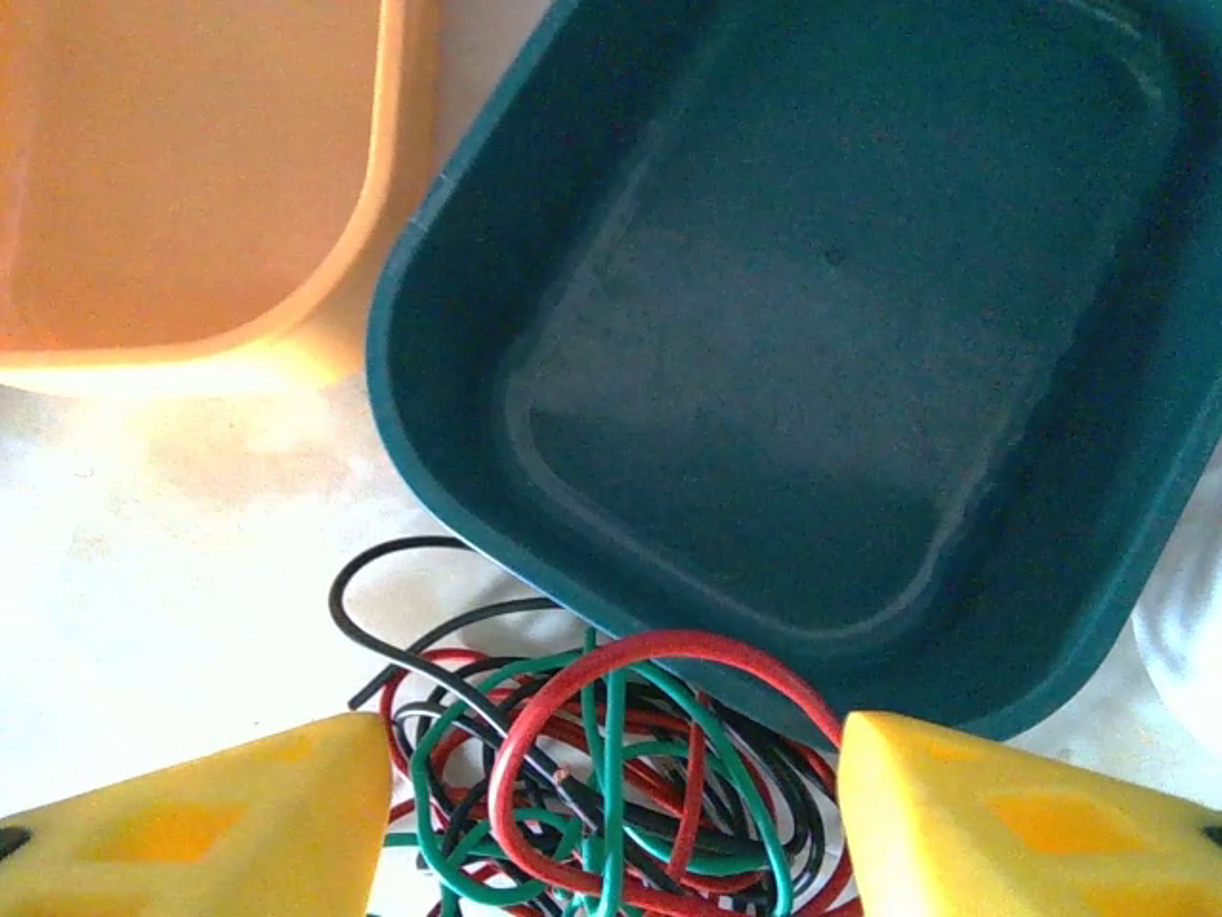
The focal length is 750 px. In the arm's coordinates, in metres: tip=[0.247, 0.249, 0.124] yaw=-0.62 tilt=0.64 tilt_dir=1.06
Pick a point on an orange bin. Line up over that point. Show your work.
Orange bin: at (218, 161)
Where the gripper would land: (644, 681)
Offset right in the picture ≈ -0.133 m
Offset up in the picture ≈ 0.157 m
Picture right, in the arm's axes = (cos(yaw), sin(yaw)) = (cos(-0.62), sin(-0.62)) = (0.814, -0.581)
Picture up, in the arm's axes = (-sin(yaw), cos(yaw)) = (0.581, 0.814)
Move = offset right × picture right + offset up × picture up = -0.133 × (0.814, -0.581) + 0.157 × (0.581, 0.814) = (-0.017, 0.205) m
Goal = tip + move = (0.247, 0.249) + (-0.017, 0.205) = (0.230, 0.454) m
Length of the move = √((-0.017)² + 0.205²) = 0.206 m
Lined up before the move (within 0.02 m)? 0.206 ≥ 0.02, so no
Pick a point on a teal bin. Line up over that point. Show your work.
Teal bin: at (795, 325)
Where the gripper would land: (644, 681)
Offset right in the picture ≈ 0.044 m
Offset up in the picture ≈ 0.098 m
Picture right, in the arm's axes = (cos(yaw), sin(yaw)) = (cos(-0.62), sin(-0.62)) = (0.814, -0.581)
Picture up, in the arm's axes = (-sin(yaw), cos(yaw)) = (0.581, 0.814)
Move = offset right × picture right + offset up × picture up = 0.044 × (0.814, -0.581) + 0.098 × (0.581, 0.814) = (0.093, 0.054) m
Goal = tip + move = (0.247, 0.249) + (0.093, 0.054) = (0.340, 0.303) m
Length of the move = √(0.093² + 0.054²) = 0.108 m
Lined up before the move (within 0.02 m)? 0.108 ≥ 0.02, so no
